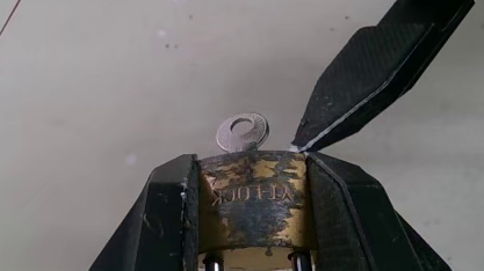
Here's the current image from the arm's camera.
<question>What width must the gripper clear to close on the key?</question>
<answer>For the key, the width is 1.3 centimeters.</answer>
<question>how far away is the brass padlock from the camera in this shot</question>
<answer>From the lens, the brass padlock is about 9.0 centimeters away.</answer>
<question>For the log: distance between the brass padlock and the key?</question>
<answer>The segment joining the brass padlock and the key has a length of 2.3 centimeters.</answer>
